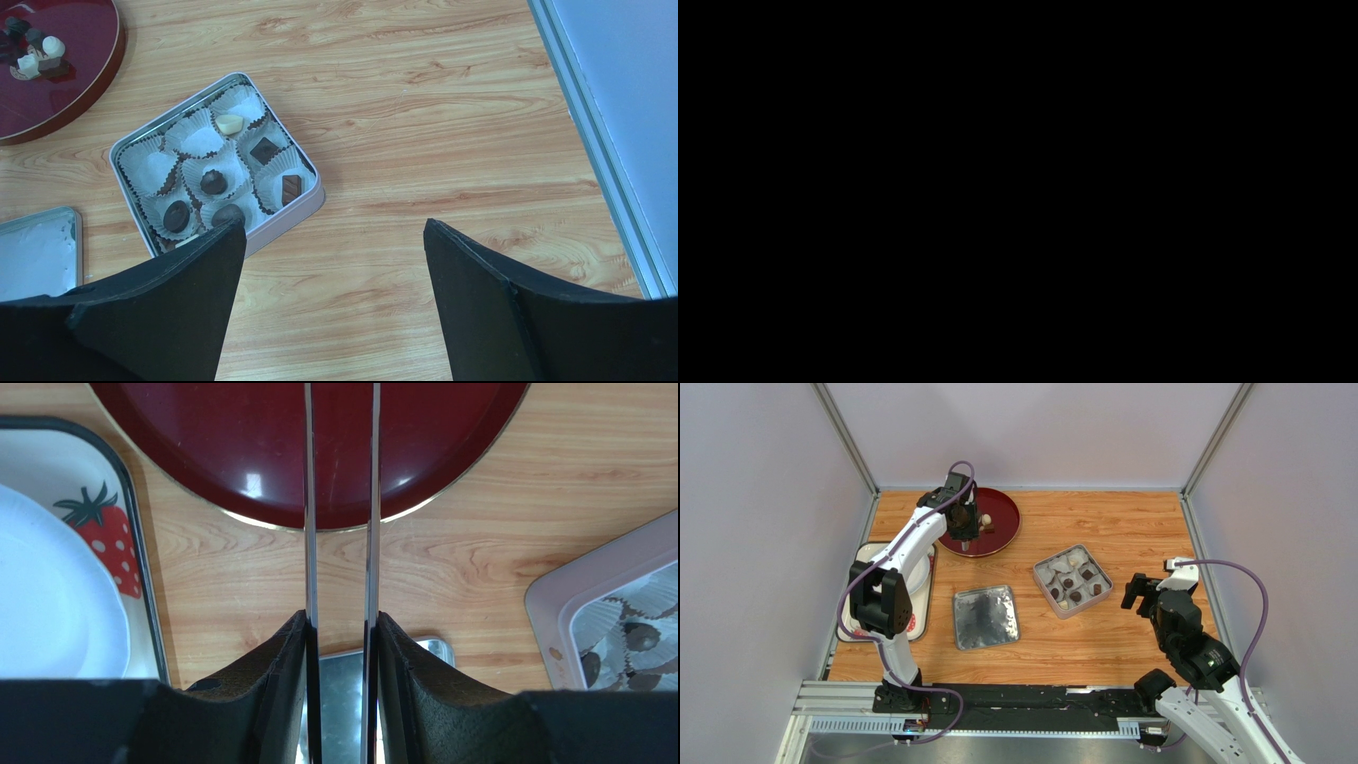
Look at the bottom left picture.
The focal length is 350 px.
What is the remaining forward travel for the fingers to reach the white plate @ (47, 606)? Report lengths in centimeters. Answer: The white plate @ (47, 606) is 6 centimeters ahead.
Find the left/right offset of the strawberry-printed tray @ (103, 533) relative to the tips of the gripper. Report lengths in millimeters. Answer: It comes to 179 millimeters to the left.
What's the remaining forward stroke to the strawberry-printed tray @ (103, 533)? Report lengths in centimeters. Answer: Around 10 centimeters forward.
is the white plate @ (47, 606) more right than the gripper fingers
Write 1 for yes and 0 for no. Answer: 0
